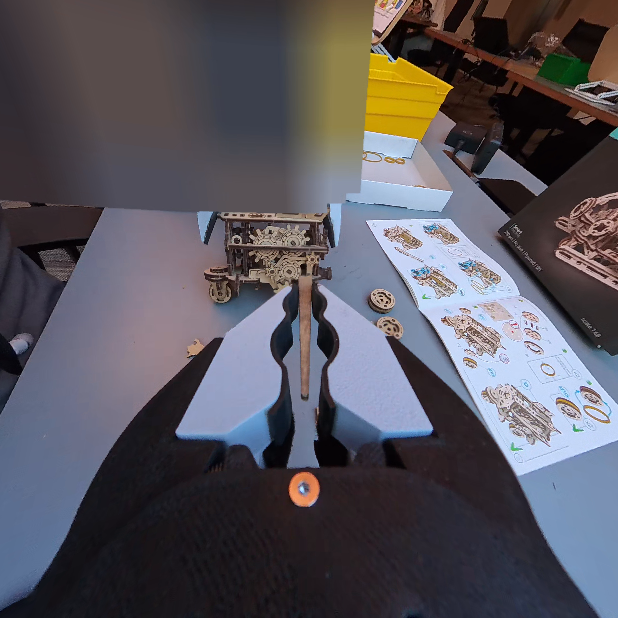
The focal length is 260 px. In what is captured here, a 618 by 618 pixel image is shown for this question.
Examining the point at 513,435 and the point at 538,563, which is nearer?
the point at 538,563

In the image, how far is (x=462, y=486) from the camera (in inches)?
2.13

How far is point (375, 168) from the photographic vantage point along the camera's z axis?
0.461m

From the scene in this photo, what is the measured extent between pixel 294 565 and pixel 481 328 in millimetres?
285

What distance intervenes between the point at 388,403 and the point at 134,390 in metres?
0.191

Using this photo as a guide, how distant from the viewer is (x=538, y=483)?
188 mm

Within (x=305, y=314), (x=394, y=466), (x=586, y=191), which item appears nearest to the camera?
(x=394, y=466)

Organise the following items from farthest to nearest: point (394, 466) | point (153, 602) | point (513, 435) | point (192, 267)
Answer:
point (192, 267) > point (513, 435) > point (394, 466) > point (153, 602)

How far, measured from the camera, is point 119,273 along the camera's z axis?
0.247m

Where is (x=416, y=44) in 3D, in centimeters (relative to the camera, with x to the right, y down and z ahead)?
(136.3, -334.7, 328.2)

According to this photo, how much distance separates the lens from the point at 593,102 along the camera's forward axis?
1333mm

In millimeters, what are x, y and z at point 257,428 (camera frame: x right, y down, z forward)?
(-13, 31, 68)

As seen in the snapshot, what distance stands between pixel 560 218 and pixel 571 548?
12.73 inches

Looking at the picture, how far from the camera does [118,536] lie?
0.145 feet

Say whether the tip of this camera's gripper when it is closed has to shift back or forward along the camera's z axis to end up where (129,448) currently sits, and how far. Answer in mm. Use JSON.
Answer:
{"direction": "back", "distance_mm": 92}

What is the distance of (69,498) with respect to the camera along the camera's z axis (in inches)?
5.85

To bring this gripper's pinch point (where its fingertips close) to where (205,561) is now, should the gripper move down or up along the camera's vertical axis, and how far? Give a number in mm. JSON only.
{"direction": "down", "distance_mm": 54}

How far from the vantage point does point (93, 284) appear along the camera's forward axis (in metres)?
0.236

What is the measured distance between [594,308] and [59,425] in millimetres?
476

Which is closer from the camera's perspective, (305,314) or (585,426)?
(305,314)

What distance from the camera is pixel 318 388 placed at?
0.681 feet

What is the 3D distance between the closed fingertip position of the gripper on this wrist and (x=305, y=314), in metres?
0.020

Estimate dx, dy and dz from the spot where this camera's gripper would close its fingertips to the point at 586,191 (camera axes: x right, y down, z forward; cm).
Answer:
(31.1, -11.8, 13.5)

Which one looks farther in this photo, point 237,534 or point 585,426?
point 585,426

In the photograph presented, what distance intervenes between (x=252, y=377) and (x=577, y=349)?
1.166ft

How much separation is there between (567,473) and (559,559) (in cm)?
5.9

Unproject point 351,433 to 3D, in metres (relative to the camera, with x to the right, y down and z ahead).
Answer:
(0.011, 0.033, 0.069)
